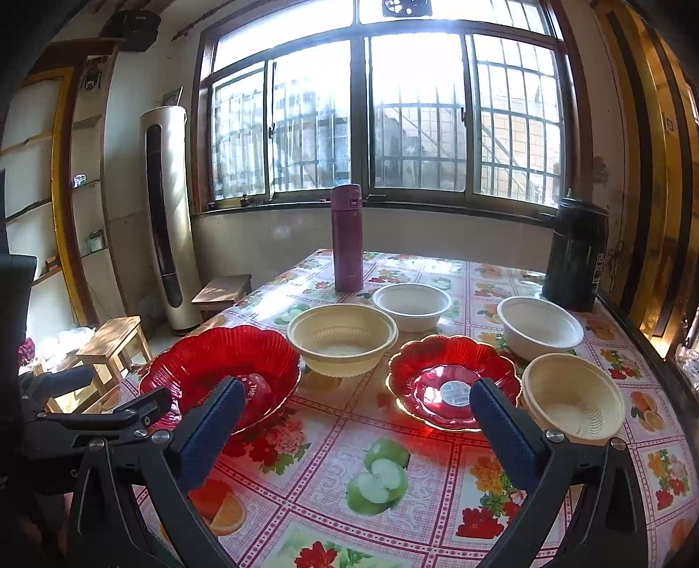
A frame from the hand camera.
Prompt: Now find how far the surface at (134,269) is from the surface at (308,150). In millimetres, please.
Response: approx 1592mm

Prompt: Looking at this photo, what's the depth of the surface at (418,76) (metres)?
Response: About 1.168m.

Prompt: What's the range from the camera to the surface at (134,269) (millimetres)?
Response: 1555mm.

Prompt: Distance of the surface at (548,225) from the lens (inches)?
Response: Its depth is about 42.9in.

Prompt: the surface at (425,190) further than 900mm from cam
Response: yes

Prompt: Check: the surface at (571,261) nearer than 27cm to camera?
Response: no

